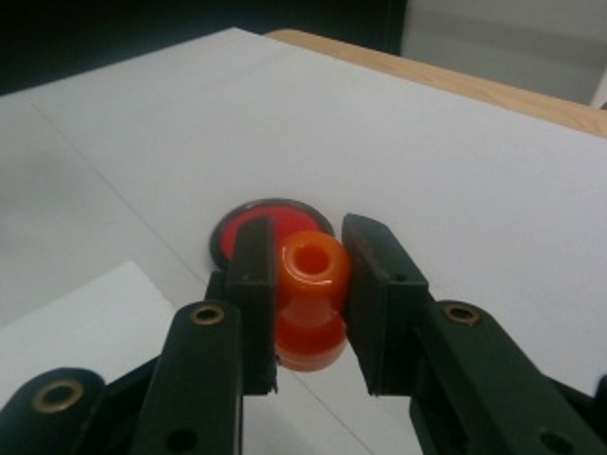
The camera sees the point at (x=160, y=158) at a depth of 32 cm.
The camera is separated from the point at (x=91, y=232) by 25 cm.
Relative to the camera, the point at (x=473, y=190) sits at a depth of 28 cm.
As for the point at (x=549, y=88) and the point at (x=67, y=127), the farther away is the point at (x=549, y=88).
